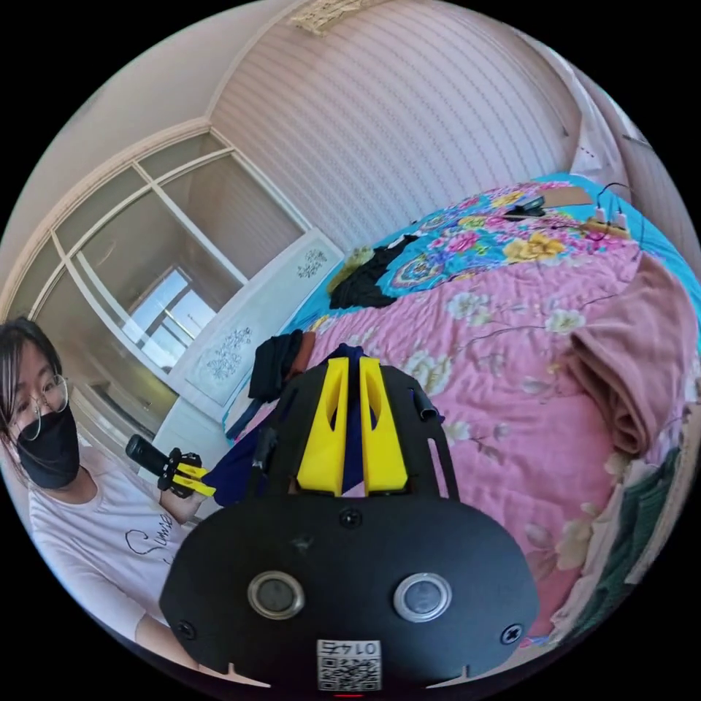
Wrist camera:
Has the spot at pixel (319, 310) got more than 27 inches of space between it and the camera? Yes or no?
yes

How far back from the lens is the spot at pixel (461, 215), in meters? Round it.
~0.96 meters

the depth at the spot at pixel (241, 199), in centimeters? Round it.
~145 centimeters

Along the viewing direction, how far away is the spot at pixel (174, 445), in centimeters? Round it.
~110 centimeters

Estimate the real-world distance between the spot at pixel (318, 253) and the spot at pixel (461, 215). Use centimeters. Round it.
~133 centimeters

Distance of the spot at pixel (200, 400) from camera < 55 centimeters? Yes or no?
no

